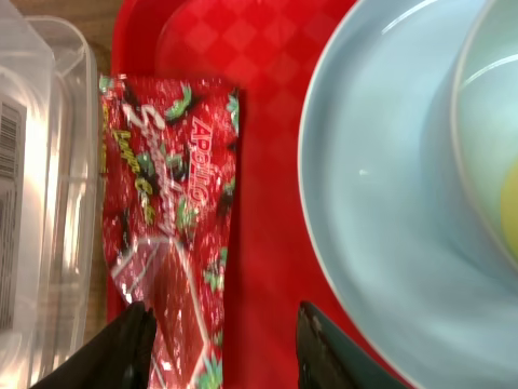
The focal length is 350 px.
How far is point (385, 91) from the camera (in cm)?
14.3
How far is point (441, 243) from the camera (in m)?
0.136
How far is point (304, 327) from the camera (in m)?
0.084
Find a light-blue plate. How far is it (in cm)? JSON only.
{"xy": [467, 335], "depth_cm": 13.0}
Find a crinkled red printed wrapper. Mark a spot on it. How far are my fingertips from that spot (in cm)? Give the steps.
Where the fingertips would meet: at (221, 319), depth ≈ 9.5 cm
Crinkled red printed wrapper: at (171, 131), depth ≈ 14.2 cm
Ahead = object depth - fingertip depth = 14.2 - 9.5 = 4.7 cm
Right of the fingertips ≈ -2.1 cm
Down from the fingertips ≈ -6.0 cm
Total distance = √(ahead² + right² + down²) = √(4.7² + (-2.1)² + (-6.0)²) = 7.9 cm
